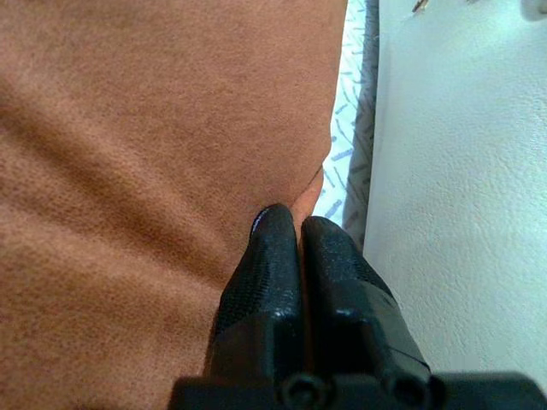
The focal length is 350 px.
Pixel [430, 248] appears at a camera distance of 15 cm.
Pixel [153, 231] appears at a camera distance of 7 cm.
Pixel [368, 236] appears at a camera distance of 21 cm.
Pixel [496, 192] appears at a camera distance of 13 cm.
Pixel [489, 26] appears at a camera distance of 19 cm.
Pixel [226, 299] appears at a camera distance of 6 cm.
